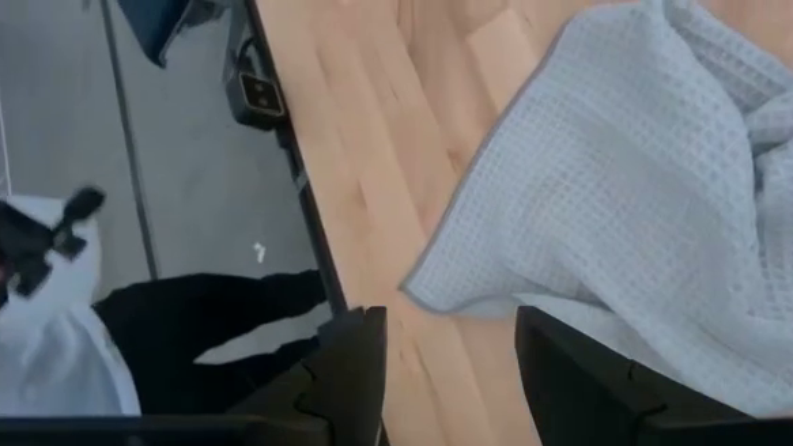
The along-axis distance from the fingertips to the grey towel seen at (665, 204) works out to 153 mm.
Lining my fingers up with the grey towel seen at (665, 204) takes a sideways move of 134 mm right.
